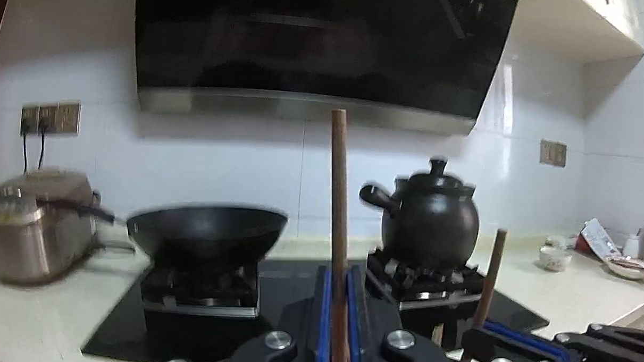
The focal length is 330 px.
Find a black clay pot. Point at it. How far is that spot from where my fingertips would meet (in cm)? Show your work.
Where the fingertips would meet: pixel (339, 281), depth ~ 13.1 cm
Black clay pot: pixel (431, 221), depth ~ 59.9 cm
Ahead = object depth - fingertip depth = 59.9 - 13.1 = 46.8 cm
Right of the fingertips ~ 17.1 cm
Down from the fingertips ~ 1.3 cm
Straight-line distance = sqrt(ahead**2 + right**2 + down**2) = sqrt(46.8**2 + 17.1**2 + 1.3**2) = 49.8 cm
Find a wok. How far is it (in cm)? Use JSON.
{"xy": [212, 238], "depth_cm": 45.6}
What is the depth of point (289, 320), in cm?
9.3
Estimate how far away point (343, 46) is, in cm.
68.8
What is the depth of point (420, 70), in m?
0.753
